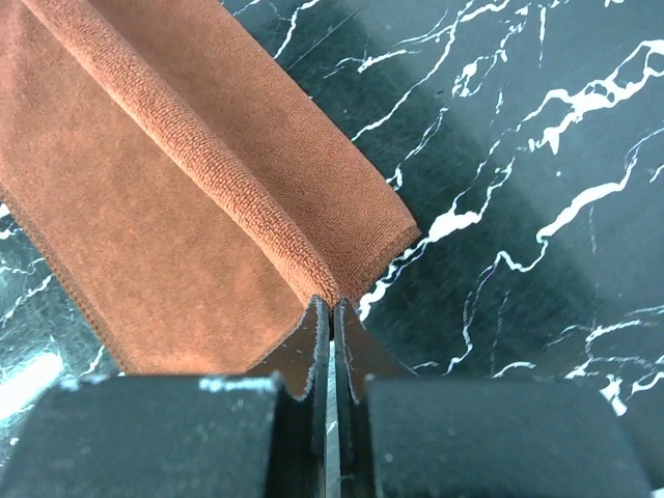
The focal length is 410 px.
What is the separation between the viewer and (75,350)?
245mm

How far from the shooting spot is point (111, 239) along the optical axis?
23.7cm

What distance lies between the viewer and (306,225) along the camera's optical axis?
189 millimetres

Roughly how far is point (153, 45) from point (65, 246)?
130 mm

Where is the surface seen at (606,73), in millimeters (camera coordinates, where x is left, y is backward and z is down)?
(-142, -212, -95)

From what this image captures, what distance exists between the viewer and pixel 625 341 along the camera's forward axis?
0.682ft

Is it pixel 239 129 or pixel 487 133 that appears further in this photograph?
pixel 487 133

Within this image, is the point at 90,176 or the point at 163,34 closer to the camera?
the point at 163,34

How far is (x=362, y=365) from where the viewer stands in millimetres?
86

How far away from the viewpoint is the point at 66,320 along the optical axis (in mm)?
246

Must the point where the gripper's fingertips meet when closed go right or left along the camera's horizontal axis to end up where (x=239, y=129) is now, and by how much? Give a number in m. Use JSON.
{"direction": "left", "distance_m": 0.044}

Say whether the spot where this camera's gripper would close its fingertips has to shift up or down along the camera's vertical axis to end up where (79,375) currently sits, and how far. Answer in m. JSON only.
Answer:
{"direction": "down", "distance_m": 0.054}

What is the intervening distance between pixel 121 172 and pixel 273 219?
14.1 centimetres

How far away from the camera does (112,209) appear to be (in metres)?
0.237

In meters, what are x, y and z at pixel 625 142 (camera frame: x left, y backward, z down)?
(-0.151, -0.210, -0.058)

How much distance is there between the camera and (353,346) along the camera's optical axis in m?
0.096

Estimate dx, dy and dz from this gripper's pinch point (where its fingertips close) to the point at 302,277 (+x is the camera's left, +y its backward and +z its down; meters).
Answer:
(0.011, 0.000, -0.011)

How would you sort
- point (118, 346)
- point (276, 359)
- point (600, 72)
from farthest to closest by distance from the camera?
1. point (118, 346)
2. point (600, 72)
3. point (276, 359)

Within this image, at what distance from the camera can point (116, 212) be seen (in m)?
0.237

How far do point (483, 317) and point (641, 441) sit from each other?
19.5cm

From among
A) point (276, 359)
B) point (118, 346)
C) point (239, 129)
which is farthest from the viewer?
point (118, 346)

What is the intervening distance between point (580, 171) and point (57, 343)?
12.48 inches

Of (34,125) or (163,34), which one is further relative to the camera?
(34,125)

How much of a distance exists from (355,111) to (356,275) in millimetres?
98

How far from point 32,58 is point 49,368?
191 millimetres

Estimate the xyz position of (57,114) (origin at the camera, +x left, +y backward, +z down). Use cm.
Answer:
(16.9, -24.4, -8.4)

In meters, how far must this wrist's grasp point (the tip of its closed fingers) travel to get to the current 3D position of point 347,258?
0.042
